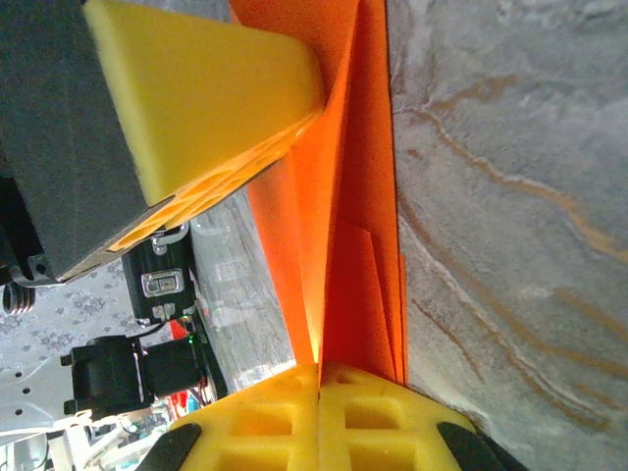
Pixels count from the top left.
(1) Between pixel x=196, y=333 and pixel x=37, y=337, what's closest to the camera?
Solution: pixel x=196, y=333
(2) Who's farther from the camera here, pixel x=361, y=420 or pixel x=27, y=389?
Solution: pixel x=27, y=389
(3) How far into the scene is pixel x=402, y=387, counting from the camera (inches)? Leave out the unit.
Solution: 3.1
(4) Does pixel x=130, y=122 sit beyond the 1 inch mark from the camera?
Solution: Yes
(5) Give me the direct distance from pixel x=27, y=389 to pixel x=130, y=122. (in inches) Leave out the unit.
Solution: 16.3
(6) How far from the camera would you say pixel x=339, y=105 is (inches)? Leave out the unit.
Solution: 3.1
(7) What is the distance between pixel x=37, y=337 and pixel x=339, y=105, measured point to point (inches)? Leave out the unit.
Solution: 30.6
